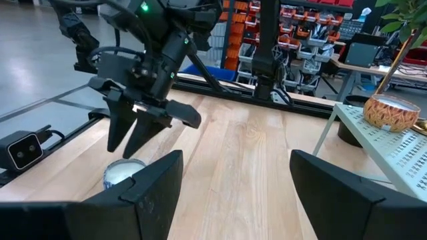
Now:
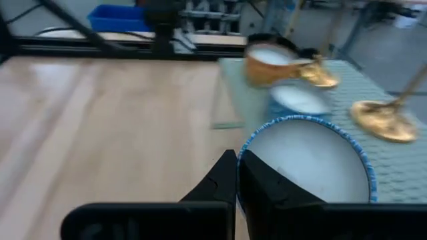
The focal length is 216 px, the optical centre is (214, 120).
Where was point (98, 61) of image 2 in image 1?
[209, 98]
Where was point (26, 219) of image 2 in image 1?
hidden
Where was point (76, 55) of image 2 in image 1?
[193, 91]
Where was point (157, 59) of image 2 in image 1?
[255, 104]
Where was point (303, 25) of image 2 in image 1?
hidden
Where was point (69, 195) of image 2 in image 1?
[192, 187]
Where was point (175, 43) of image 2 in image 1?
[273, 94]
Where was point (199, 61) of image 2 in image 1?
[289, 112]
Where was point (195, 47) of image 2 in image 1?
[290, 100]
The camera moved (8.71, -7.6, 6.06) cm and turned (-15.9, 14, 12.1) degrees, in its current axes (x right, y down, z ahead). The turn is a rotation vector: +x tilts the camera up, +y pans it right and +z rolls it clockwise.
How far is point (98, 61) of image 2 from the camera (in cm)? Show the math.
Match in image 1: (209, 98)
Lens distortion: small
Corrected for the turn = (209, 98) rotated by (15.9, -14, -12.1) degrees = (141, 40)
Disparity in x = 141 - 98 = 43 px
Pixels from centre = 141 - 214 = -73 px
Depth = (focal length * move right - pixels from centre * move ahead) / disparity = (216 * 8.71 - (-73) * 6.06) / 43 = (1881.36 - (-442.38)) / 43 = 2323.74 / 43 = 54.0 cm
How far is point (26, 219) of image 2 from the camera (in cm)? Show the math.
Match in image 1: hidden, so can't triangulate
Depth by eye: about 26.0 cm
